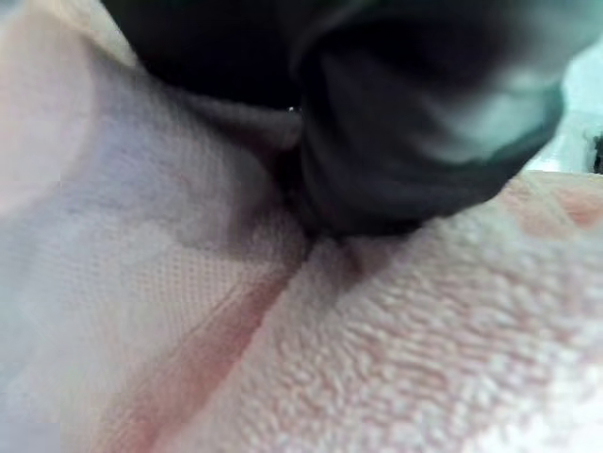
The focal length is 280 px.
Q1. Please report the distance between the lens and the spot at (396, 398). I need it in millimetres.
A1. 78 millimetres

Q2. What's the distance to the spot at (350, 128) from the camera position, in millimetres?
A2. 64 millimetres

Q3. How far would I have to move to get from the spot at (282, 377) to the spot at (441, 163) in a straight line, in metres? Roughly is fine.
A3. 0.08 metres

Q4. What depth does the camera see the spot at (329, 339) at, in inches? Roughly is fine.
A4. 4 inches

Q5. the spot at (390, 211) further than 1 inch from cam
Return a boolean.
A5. true

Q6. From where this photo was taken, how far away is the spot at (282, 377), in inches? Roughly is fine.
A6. 4 inches

